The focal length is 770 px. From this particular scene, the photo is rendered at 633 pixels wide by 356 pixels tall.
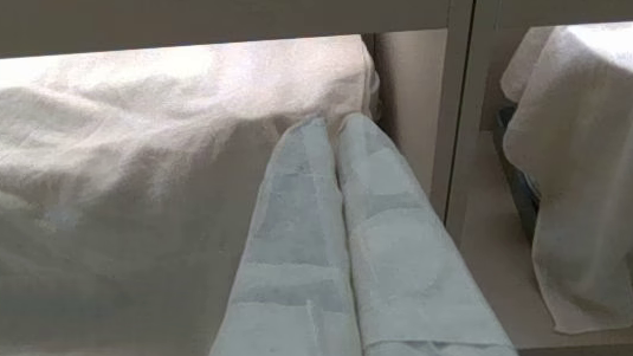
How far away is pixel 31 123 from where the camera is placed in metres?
0.784

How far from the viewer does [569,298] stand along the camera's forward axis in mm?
851

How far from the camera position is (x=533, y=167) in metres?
0.876

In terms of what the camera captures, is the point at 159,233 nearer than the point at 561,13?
No

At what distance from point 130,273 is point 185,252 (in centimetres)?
6.4

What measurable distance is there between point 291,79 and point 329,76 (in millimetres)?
38

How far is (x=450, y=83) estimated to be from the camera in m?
0.572

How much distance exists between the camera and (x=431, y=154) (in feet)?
2.055

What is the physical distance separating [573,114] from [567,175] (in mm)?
78

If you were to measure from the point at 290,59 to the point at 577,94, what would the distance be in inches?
11.46

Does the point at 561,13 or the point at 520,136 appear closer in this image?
the point at 561,13

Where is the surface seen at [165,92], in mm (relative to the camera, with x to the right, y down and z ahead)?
(-155, -87, 787)

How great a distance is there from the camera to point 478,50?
553 millimetres

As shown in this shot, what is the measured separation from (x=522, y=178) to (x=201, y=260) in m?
0.401

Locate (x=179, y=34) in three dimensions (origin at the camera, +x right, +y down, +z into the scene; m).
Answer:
(-0.094, -0.097, 0.524)

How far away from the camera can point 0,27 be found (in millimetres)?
505

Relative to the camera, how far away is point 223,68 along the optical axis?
793 millimetres

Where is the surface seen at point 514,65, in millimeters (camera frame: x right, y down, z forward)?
(210, -120, 844)

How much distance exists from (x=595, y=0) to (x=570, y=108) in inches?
11.45

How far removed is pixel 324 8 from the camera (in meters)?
0.518
